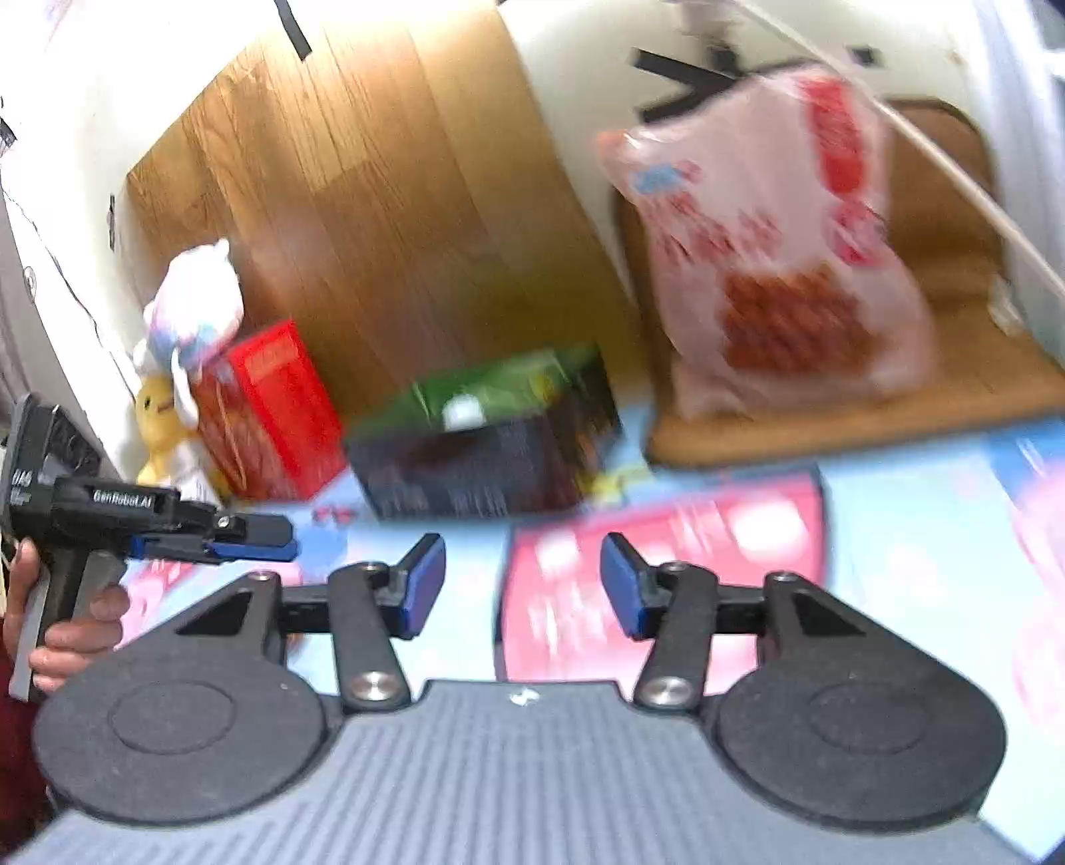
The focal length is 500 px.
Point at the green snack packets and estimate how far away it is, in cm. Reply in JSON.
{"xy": [506, 386], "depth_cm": 44.9}
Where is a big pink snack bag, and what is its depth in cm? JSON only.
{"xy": [786, 246], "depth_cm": 28.6}
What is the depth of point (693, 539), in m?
0.27
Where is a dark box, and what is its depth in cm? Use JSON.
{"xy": [480, 466], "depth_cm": 35.7}
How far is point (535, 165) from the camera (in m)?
0.39
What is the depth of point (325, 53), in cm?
38.8
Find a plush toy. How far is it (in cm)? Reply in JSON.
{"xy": [194, 306], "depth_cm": 48.8}
